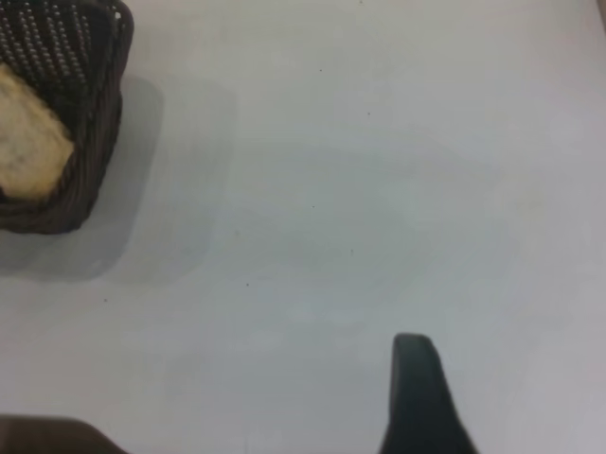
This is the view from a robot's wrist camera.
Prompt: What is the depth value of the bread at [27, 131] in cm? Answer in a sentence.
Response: Relative to the camera, the bread at [27, 131] sits at a depth of 42.8 centimeters.

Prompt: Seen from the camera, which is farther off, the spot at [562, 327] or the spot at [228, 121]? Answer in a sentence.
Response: Comparing the spot at [228, 121] and the spot at [562, 327], the more distant object is the spot at [228, 121].

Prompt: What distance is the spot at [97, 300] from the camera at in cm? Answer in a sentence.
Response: The distance from the camera to the spot at [97, 300] is 43.5 centimeters.

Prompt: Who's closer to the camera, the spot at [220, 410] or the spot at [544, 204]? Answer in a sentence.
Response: The spot at [220, 410] and the spot at [544, 204] differ in depth, and the closer of them is the spot at [220, 410].

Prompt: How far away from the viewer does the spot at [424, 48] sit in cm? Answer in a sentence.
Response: From where the picture was taken, the spot at [424, 48] is about 54.9 centimeters away.

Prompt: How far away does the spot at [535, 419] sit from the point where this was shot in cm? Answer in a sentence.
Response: In this image, the depth of the spot at [535, 419] is roughly 40.6 centimeters.

